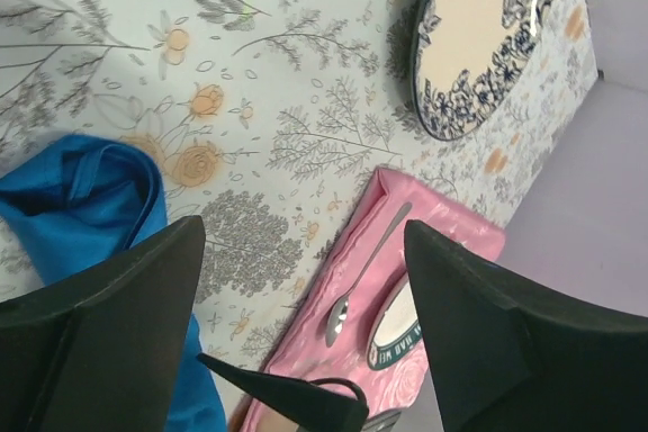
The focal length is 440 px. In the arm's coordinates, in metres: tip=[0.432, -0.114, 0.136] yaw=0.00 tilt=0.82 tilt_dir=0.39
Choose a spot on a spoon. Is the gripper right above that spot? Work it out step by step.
Spoon: pixel (339, 314)
Going straight down, the gripper lands at: (139, 117)
Gap right in the picture ≈ 0.153 m
Gap up in the picture ≈ -0.274 m
Picture right, in the arm's axes = (cos(yaw), sin(yaw)) = (cos(0.00), sin(0.00)) = (1.000, 0.000)
Picture up, in the arm's axes = (-sin(yaw), cos(yaw)) = (0.000, 1.000)
Move = gap right × picture right + gap up × picture up = 0.153 × (1.000, 0.000) + (-0.274) × (0.000, 1.000) = (0.153, -0.274) m
New position = tip + move = (0.432, -0.114) + (0.153, -0.274) = (0.585, -0.388) m
Length of the move = √(0.153² + (-0.274)²) = 0.314 m
Lined up (within 0.02 m)? 0.314 ≥ 0.02, so no
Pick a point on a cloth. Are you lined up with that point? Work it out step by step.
Cloth: pixel (86, 199)
Going straight down, the gripper lands at: (139, 117)
Gap right in the picture ≈ -0.038 m
Gap up in the picture ≈ -0.023 m
Picture right, in the arm's axes = (cos(yaw), sin(yaw)) = (cos(0.00), sin(0.00)) = (1.000, 0.000)
Picture up, in the arm's axes = (-sin(yaw), cos(yaw)) = (0.000, 1.000)
Move = gap right × picture right + gap up × picture up = -0.038 × (1.000, 0.000) + (-0.023) × (0.000, 1.000) = (-0.038, -0.023) m
New position = tip + move = (0.432, -0.114) + (-0.038, -0.023) = (0.394, -0.137) m
Length of the move = √((-0.038)² + (-0.023)²) = 0.044 m
Lined up (within 0.02 m)? 0.044 ≥ 0.02, so no
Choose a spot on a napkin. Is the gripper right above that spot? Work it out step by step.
Napkin: pixel (304, 357)
Going straight down, the gripper lands at: (139, 117)
Gap right in the picture ≈ 0.108 m
Gap up in the picture ≈ -0.307 m
Picture right, in the arm's axes = (cos(yaw), sin(yaw)) = (cos(0.00), sin(0.00)) = (1.000, 0.000)
Picture up, in the arm's axes = (-sin(yaw), cos(yaw)) = (0.000, 1.000)
Move = gap right × picture right + gap up × picture up = 0.108 × (1.000, 0.000) + (-0.307) × (0.000, 1.000) = (0.108, -0.307) m
New position = tip + move = (0.432, -0.114) + (0.108, -0.307) = (0.540, -0.421) m
Length of the move = √(0.108² + (-0.307)²) = 0.325 m
Lined up (within 0.02 m)? 0.325 ≥ 0.02, so no
